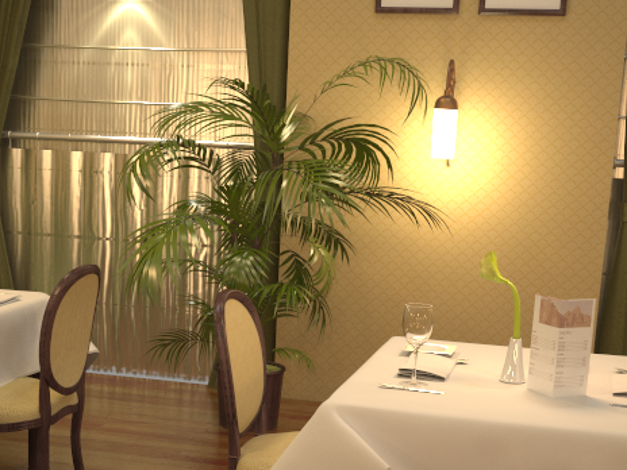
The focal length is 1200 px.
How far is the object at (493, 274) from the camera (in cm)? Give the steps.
Endpoints: (493, 251), (518, 384)
True size ≈ 39.5 cm
Size in pixels = √((518 − 493)² + (384 − 251)²) = 135 px
Distance from the camera = focal length × true size / size in pixels = 1200 × 39.5 / 135 = 351.1 cm
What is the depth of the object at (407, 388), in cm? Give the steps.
Endpoints: (380, 384), (444, 391)
True size ≈ 18.0 cm
Size in pixels = √((444 − 380)² + (391 − 384)²) = 64 px
Distance from the camera = focal length × true size / size in pixels = 1200 × 18.0 / 64 = 337.5 cm
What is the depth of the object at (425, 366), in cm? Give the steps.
Endpoints: (398, 363), (454, 367)
True size ≈ 17.0 cm
Size in pixels = √((454 − 398)² + (367 − 363)²) = 56 px
Distance from the camera = focal length × true size / size in pixels = 1200 × 17.0 / 56 = 364.3 cm
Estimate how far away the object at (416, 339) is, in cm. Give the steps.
Endpoints: (415, 302), (415, 385)
True size ≈ 23.6 cm
Size in pixels = 385 − 302 = 83 px
Distance from the camera = focal length × true size / size in pixels = 1200 × 23.6 / 83 = 341.2 cm
